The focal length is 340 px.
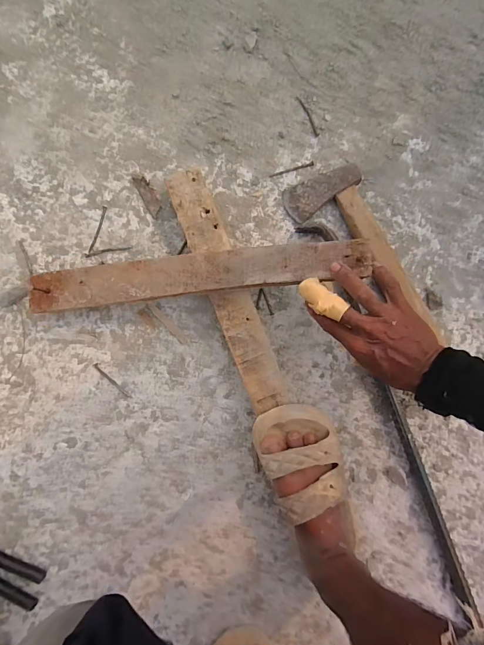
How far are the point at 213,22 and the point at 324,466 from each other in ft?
2.262

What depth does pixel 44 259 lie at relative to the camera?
1.708ft

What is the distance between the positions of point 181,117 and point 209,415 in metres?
0.463

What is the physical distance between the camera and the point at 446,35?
55.0 centimetres

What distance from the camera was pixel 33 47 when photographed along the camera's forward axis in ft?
1.753

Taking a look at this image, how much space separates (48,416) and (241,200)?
434 millimetres

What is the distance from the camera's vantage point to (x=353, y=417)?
0.522 meters

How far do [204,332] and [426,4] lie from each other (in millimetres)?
632

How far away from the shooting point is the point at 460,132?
1.781ft

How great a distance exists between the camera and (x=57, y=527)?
50.4 centimetres

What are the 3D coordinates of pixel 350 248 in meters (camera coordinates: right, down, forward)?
(0.136, -0.093, 0.429)

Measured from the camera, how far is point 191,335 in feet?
1.715

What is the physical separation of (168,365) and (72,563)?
318mm

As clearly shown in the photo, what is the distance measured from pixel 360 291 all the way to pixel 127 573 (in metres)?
0.512

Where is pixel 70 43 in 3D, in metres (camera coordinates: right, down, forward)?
(-0.269, -0.437, 0.537)

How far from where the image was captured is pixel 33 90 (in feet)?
1.742

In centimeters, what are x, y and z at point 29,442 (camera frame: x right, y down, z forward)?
(-31.1, 17.5, 50.4)

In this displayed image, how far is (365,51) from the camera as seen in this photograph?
54.7cm
